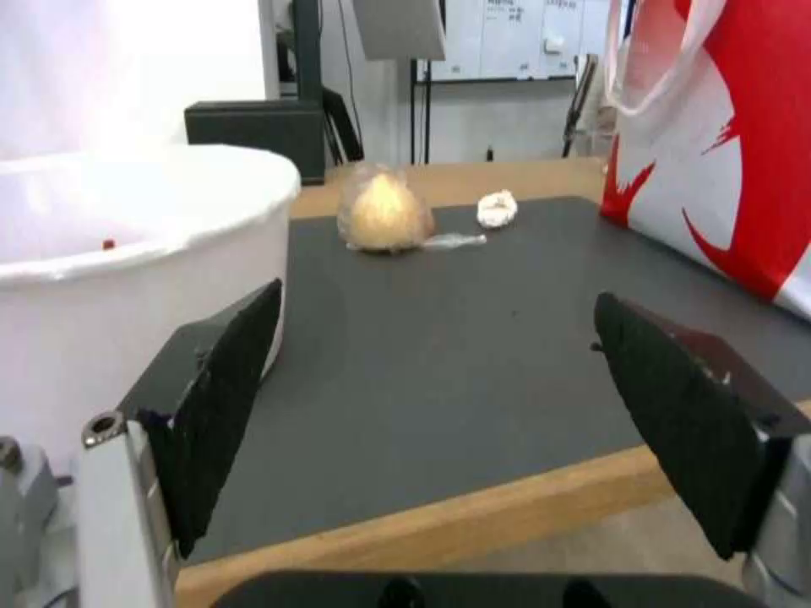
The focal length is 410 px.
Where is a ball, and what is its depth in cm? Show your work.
Pixel: (381, 210)
Endpoints: (338, 206), (427, 206)
Apparent size = 427 - 338 = 89 px
True size ≈ 9.5 cm
Depth = focal length × true size / apparent size = 410 × 9.5 / 89 = 43.8 cm
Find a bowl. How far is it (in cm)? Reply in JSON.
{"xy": [127, 252], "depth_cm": 16.1}
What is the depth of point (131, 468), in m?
0.065
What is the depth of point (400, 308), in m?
0.339
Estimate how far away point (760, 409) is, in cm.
7.5
